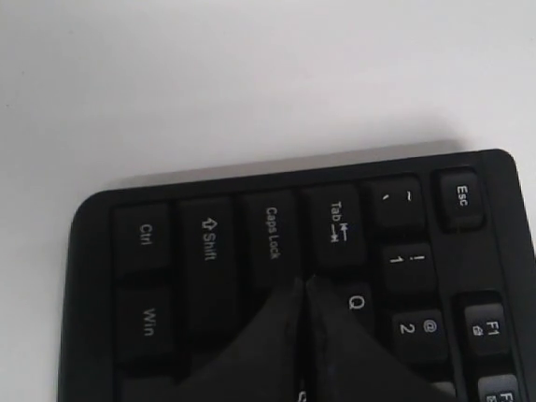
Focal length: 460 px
(1) Horizontal and vertical move so the jaws point at the Tab key at <338, 222>? I need it in centimeters.
Solution: right: 1.1 cm and up: 2.1 cm
(2) how far in front of the tool tip is the Tab key at <338, 222>, along the approach
I need it in centimeters.
Solution: 2.5 cm
